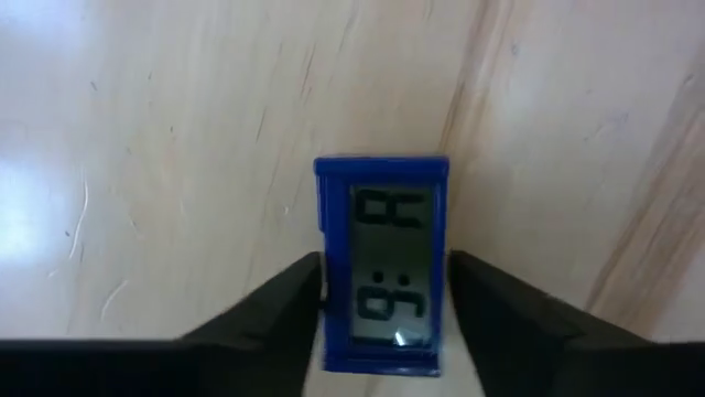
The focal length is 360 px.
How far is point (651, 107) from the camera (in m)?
0.089
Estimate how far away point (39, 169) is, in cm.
11.4
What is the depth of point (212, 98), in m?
0.102
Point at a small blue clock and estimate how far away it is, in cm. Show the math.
Location: (383, 265)
Opposite edges: (381, 157), (381, 374)
Size in pixels = 374 - 157 = 217 px
Physical size: about 5.7 cm
Depth = focal length * physical size / size in pixels = 360 * 5.7 / 217 = 9.5 cm
